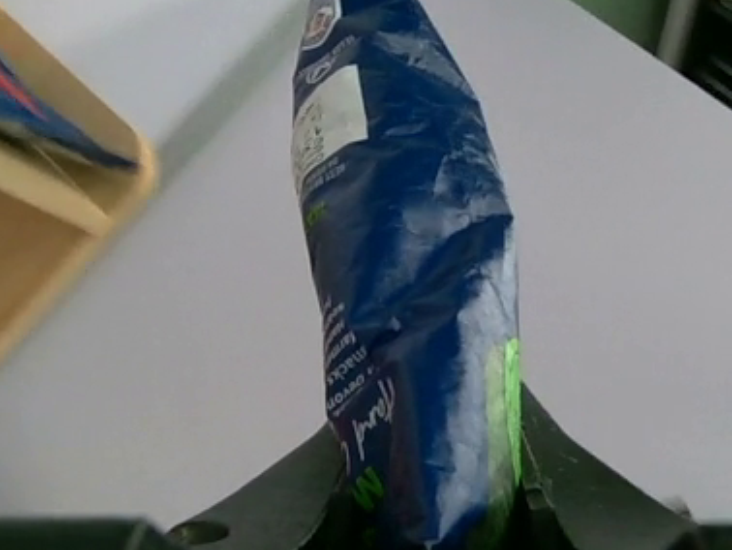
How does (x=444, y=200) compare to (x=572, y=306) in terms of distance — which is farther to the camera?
(x=572, y=306)

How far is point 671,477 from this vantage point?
74.5 centimetres

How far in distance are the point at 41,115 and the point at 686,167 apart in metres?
0.647

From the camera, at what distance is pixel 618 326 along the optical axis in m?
0.792

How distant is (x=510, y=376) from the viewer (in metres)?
0.101

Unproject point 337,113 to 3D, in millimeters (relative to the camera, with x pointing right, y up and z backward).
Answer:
(-4, 26, -123)

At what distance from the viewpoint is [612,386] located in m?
0.780

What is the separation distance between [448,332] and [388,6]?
0.063m

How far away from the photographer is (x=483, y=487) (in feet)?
0.304

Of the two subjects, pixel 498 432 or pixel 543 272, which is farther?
pixel 543 272

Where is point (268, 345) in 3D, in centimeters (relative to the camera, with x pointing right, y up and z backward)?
(-11.2, -8.4, -90.9)

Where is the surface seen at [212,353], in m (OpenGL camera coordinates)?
(-0.180, -0.094, -0.925)

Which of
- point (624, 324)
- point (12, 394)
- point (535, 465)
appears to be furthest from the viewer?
point (12, 394)

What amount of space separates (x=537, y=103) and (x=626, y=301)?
10.04 inches

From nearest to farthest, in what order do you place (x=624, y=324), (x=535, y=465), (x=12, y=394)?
1. (x=535, y=465)
2. (x=624, y=324)
3. (x=12, y=394)

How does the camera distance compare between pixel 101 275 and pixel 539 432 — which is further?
pixel 101 275

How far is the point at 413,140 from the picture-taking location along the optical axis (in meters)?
0.115

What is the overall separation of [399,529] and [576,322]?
0.750 metres

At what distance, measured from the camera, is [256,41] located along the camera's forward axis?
3.371 feet

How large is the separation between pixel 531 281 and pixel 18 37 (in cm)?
52.9

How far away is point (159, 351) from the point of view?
0.943 metres

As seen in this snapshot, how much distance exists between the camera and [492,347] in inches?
3.89
